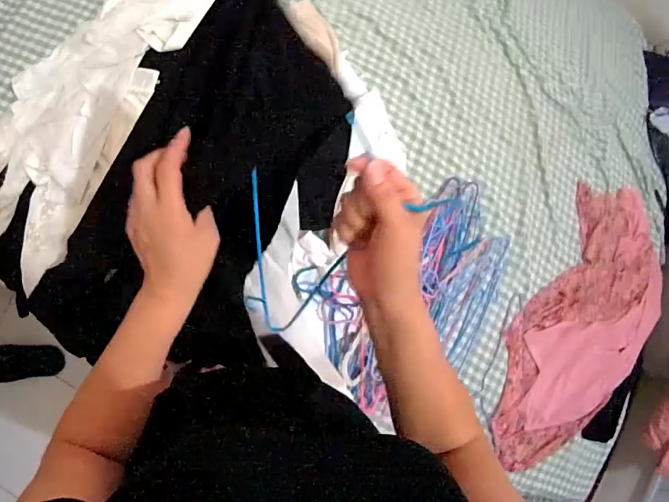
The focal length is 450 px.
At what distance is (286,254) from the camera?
845mm

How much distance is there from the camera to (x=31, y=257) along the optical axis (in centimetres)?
69.8

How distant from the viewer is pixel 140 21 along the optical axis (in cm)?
72.9

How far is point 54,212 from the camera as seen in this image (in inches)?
27.53

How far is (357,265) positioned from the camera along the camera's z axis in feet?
1.255

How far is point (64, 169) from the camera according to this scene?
2.278 feet

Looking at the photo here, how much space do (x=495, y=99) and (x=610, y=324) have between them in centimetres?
70.6

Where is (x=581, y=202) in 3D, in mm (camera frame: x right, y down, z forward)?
(705, -108, 1113)

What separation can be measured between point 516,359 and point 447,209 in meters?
0.408

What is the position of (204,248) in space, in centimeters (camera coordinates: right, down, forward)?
(-11.7, -0.1, 39.1)

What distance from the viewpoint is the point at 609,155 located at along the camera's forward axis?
118.4 cm

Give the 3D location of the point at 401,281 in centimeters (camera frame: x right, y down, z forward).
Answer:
(5.6, 2.5, 36.8)

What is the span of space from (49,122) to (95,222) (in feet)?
0.887

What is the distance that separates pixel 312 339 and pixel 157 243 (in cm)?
56.8

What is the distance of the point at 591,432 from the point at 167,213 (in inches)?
50.78

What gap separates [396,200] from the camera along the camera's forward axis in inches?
14.06

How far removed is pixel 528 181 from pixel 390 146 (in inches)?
15.91

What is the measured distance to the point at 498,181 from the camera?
1049 mm
